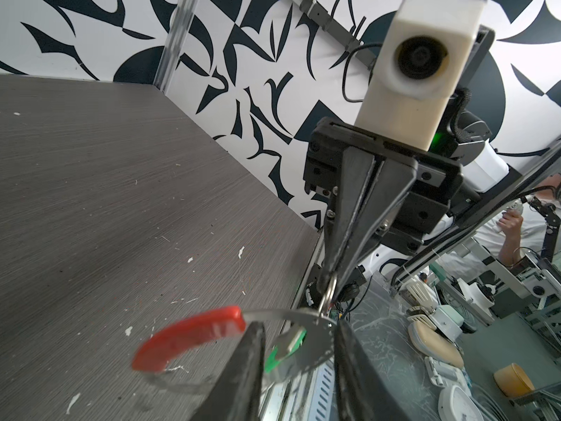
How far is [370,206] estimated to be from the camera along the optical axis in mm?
125

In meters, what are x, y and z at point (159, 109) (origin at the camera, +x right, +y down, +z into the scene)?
(-0.354, -0.280, 0.713)

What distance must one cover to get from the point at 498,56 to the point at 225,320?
0.77 meters

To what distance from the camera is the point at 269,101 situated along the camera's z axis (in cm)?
73.5

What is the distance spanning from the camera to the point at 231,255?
0.51 meters

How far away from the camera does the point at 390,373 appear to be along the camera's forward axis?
52.6cm

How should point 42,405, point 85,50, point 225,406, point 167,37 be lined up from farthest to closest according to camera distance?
point 167,37 > point 85,50 > point 42,405 > point 225,406

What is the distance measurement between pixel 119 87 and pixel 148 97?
70 millimetres

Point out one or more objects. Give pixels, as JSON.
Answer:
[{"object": "keyring", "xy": [189, 337]}, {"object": "green tag", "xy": [280, 355]}]

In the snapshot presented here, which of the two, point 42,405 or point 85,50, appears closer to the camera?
point 42,405

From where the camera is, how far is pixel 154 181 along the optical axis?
0.52 metres

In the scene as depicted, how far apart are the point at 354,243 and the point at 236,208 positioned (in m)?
0.52

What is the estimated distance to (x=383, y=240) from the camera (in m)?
0.17

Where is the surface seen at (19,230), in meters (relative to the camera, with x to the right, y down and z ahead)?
(-0.340, 0.024, 0.338)

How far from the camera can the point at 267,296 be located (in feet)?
1.60

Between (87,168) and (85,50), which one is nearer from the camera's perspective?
(87,168)

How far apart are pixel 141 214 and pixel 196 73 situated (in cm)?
54.7

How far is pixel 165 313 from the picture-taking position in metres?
0.37
